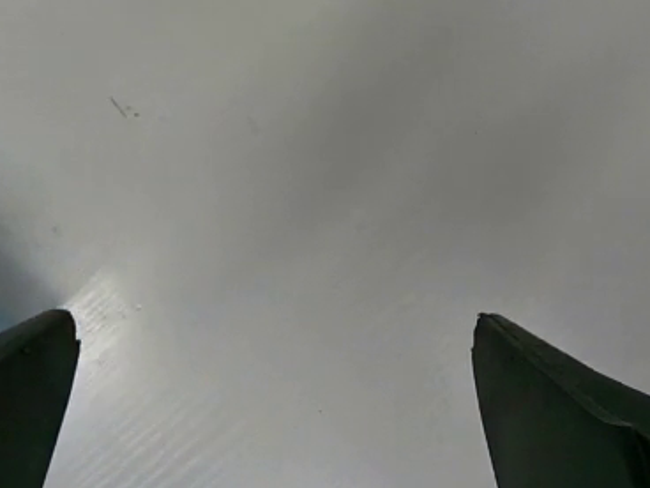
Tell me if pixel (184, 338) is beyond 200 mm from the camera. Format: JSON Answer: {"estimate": true}
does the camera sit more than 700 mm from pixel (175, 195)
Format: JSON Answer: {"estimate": false}
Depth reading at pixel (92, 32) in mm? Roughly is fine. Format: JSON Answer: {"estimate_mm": 281}
